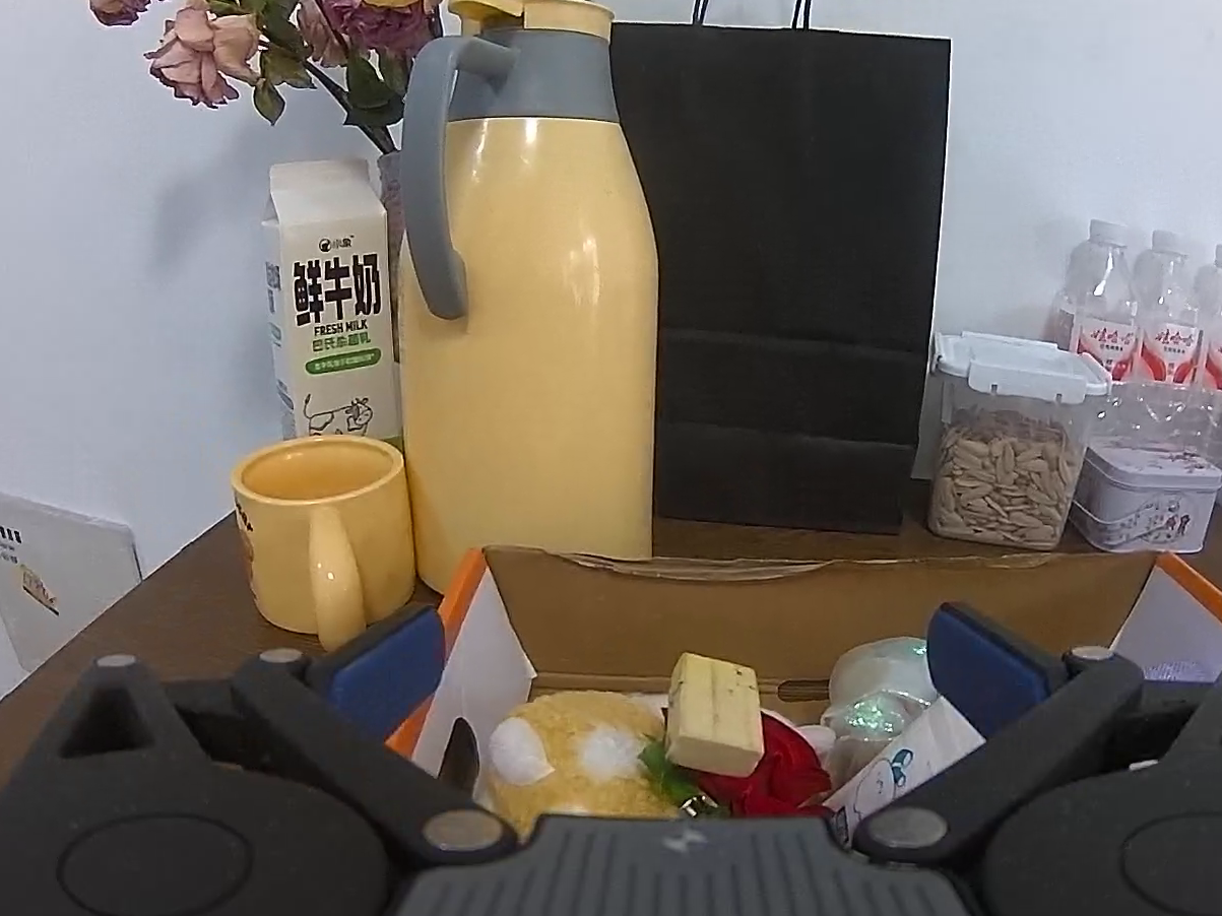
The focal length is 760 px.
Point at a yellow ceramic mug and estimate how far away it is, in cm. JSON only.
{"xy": [323, 507], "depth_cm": 32.0}
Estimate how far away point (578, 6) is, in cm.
32.8
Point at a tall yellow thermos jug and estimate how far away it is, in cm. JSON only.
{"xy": [526, 259], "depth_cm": 33.2}
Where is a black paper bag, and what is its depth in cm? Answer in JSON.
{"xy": [791, 153], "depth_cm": 44.4}
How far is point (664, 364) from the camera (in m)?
0.490
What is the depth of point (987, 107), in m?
0.516
